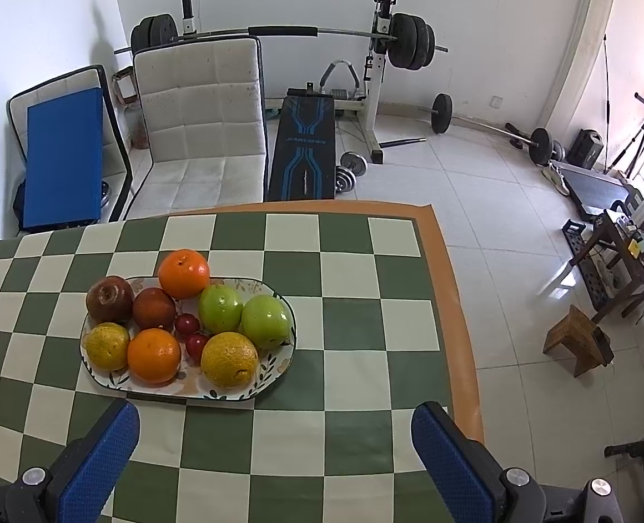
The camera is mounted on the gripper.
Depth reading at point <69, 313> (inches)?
approx. 15.7 in
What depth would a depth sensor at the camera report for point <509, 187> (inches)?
approx. 76.8 in
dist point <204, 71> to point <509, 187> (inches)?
approx. 74.1 in
